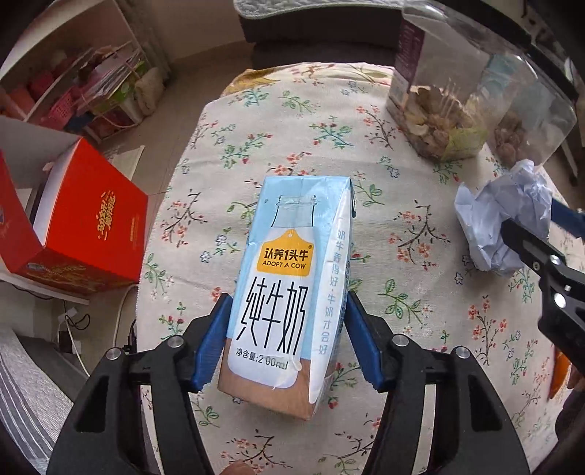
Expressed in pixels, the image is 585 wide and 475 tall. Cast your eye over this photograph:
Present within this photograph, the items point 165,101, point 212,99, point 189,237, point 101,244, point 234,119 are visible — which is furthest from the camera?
point 165,101

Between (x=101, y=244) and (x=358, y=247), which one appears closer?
(x=358, y=247)

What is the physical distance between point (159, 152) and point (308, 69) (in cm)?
58.7

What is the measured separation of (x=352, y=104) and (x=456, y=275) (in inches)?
7.35

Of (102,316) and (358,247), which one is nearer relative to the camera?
(358,247)

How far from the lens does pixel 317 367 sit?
81mm

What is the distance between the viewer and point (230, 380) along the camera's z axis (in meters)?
0.09

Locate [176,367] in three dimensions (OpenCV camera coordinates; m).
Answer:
(-0.038, 0.043, 0.061)

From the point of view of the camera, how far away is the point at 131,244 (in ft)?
1.45

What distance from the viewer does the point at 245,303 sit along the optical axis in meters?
0.10

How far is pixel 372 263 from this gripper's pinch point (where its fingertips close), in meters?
0.07

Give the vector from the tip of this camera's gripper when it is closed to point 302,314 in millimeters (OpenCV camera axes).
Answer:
(6, -5, -41)

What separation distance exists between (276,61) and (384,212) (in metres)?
0.39

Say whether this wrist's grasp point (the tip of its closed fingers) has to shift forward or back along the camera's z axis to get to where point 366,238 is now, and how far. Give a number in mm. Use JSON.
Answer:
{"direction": "forward", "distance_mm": 25}

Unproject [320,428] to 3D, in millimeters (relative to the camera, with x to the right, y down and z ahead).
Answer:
(22, 130, 116)

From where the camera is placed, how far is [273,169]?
0.602ft

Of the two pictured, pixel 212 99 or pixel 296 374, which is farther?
pixel 212 99

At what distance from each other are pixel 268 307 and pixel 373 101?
0.749 ft

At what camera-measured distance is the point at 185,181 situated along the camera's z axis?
0.20 m

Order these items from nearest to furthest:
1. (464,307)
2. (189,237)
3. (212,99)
1. (464,307)
2. (189,237)
3. (212,99)

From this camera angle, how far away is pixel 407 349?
2.62 inches

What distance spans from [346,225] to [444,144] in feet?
0.47

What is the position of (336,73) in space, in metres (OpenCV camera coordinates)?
(0.056, -0.194, 0.202)

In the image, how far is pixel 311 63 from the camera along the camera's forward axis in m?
0.22

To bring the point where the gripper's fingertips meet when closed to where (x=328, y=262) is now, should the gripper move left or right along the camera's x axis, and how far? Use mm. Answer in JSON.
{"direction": "right", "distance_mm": 17}

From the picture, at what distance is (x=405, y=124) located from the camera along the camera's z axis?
0.17m

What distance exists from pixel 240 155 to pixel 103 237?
374mm
